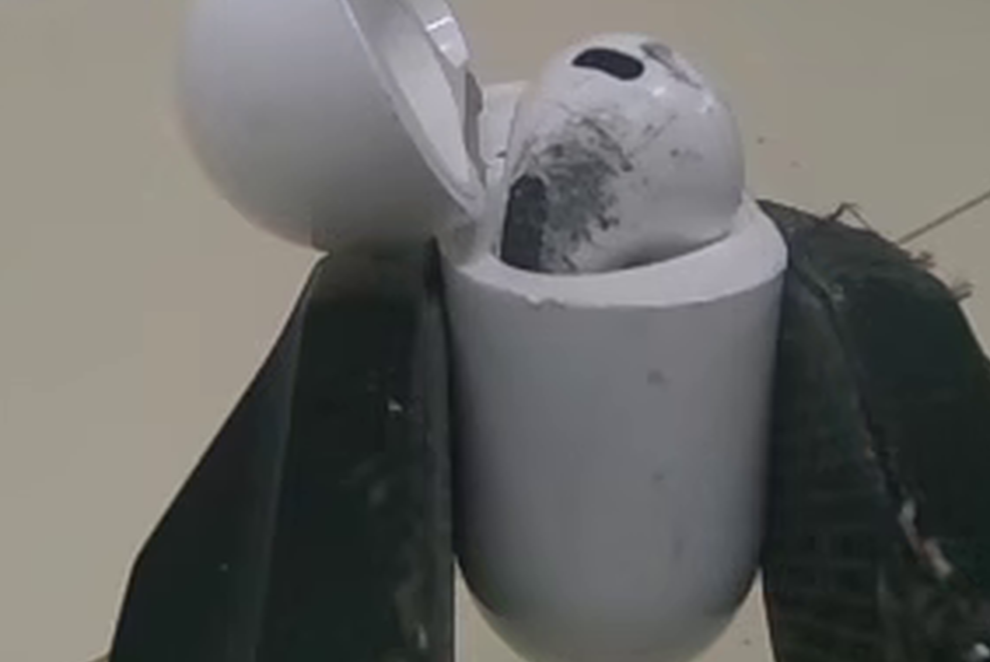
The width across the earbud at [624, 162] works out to 14 mm.
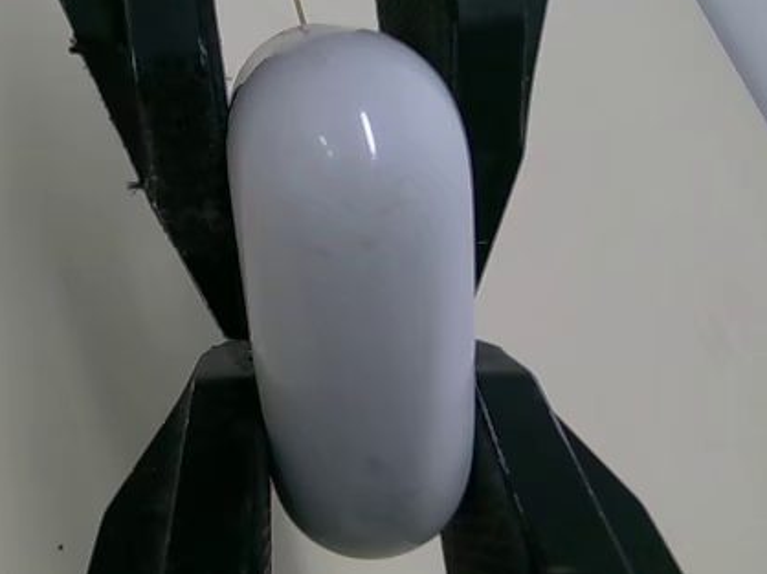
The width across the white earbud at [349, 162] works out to 20 mm.
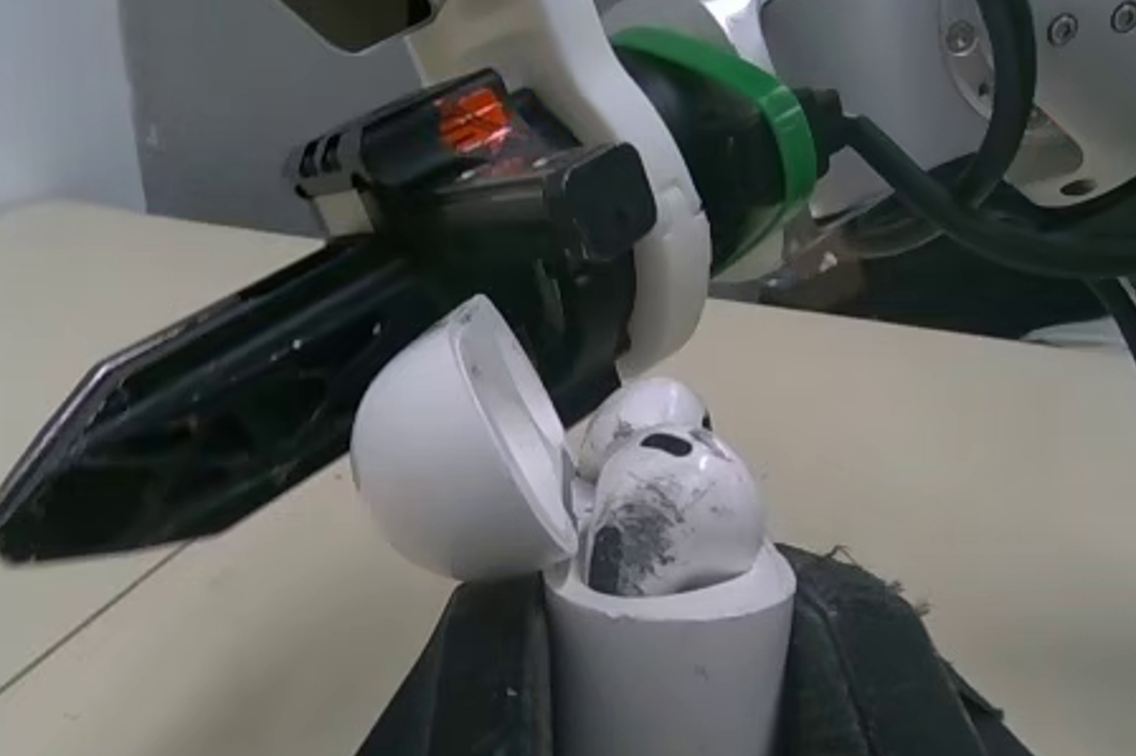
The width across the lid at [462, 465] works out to 19 mm.
